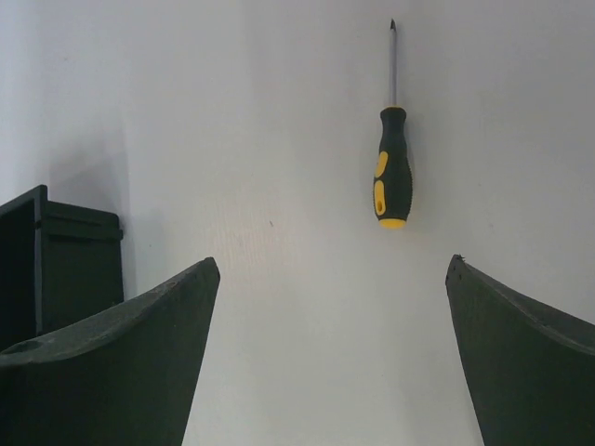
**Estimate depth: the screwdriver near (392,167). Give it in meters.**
0.251 m

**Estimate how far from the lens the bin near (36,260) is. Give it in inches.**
13.4 in

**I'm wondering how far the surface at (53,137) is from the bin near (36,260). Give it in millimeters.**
190 mm

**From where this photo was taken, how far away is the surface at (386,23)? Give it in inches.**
11.7 in

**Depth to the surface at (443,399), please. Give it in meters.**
0.242 m

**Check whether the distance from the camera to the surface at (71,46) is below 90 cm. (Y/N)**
Y

